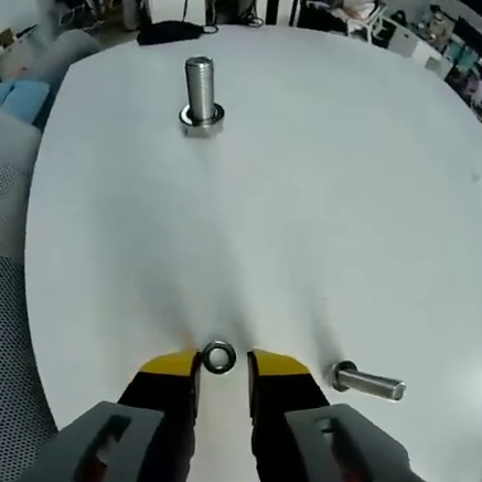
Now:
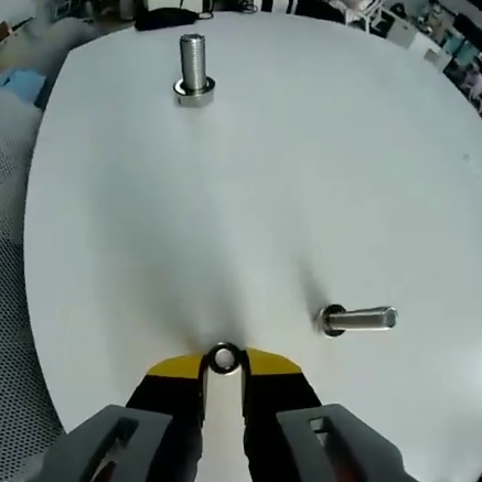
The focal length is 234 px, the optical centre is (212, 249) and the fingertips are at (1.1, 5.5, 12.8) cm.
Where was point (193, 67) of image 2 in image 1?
[201, 95]
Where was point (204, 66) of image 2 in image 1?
[212, 94]
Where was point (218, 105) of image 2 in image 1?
[227, 133]
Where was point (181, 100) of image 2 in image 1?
[188, 131]
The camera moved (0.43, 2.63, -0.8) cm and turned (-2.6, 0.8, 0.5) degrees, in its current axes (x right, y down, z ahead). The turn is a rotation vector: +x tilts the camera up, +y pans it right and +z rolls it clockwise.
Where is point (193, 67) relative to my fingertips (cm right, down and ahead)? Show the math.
Same point in image 1: (201, 95)
Lens distortion: too large to triangulate
Depth ≈ 14.1 cm
Right of the camera ≈ -1.5 cm
Down from the camera ≈ -14.2 cm
Offset = (right, down, depth) - fingertips = (-1.5, -14.2, 14.1) - (1.1, 5.5, 12.8) = (-2.6, -19.7, 1.3) cm
Between the fingers? no
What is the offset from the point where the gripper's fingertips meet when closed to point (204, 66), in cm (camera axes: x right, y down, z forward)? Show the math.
Same point in image 1: (212, 94)
Lens distortion: too large to triangulate
Depth ≈ 14.4 cm
Right of the camera ≈ -0.7 cm
Down from the camera ≈ -14.6 cm
Offset = (right, down, depth) - fingertips = (-0.7, -14.6, 14.4) - (1.1, 5.5, 12.8) = (-1.8, -20.1, 1.6) cm
Between the fingers? no
